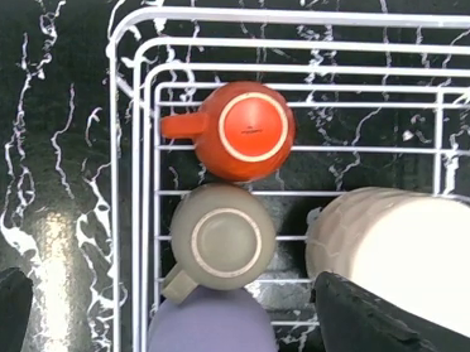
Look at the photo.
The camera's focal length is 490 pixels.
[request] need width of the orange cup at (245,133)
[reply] approximately 6.0 cm
